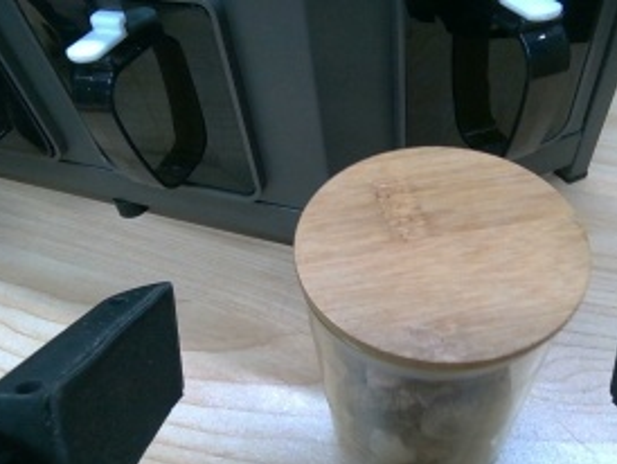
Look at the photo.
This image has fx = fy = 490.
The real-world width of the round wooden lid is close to 6.5 centimeters.
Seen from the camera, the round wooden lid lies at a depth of 11.3 centimeters.
